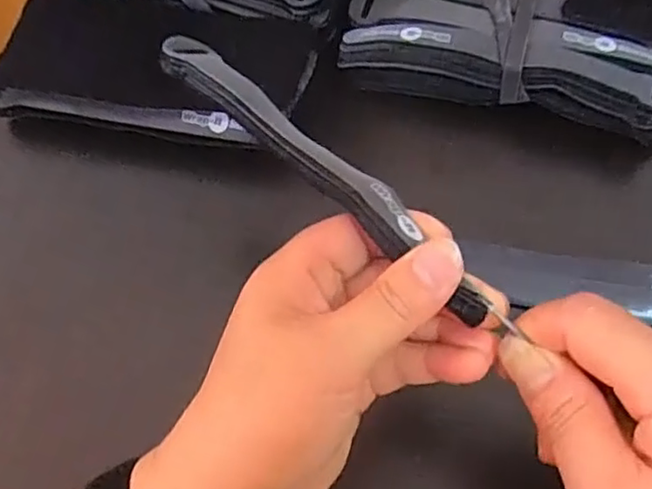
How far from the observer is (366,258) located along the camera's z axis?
26.5cm

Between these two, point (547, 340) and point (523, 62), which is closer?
point (547, 340)

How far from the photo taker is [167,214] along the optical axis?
40.8 centimetres

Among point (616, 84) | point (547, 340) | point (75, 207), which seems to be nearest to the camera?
point (547, 340)

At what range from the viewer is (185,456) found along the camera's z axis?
22.5 cm

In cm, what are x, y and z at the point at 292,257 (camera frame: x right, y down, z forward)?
(-1.3, 0.5, 24.9)

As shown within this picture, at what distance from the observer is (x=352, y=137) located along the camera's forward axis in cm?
42.7

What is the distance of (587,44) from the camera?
1.251 ft

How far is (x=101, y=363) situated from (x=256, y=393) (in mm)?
194

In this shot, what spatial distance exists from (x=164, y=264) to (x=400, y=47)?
196 millimetres

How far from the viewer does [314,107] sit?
1.447 feet

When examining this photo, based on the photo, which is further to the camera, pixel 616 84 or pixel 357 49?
pixel 357 49

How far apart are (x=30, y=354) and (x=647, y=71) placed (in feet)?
1.259

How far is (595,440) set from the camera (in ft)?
0.688

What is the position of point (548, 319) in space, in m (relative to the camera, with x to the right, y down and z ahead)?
(0.077, 0.026, 0.227)

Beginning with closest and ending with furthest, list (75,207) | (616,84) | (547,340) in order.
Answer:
(547,340)
(616,84)
(75,207)

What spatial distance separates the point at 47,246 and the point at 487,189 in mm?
273

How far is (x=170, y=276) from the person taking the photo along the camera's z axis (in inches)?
15.88

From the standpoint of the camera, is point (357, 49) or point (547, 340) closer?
point (547, 340)

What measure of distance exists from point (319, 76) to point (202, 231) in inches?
5.06

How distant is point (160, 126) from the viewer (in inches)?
16.10

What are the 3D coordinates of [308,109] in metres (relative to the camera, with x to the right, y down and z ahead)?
(-0.012, -0.091, 0.444)

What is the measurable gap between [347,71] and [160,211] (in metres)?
0.149
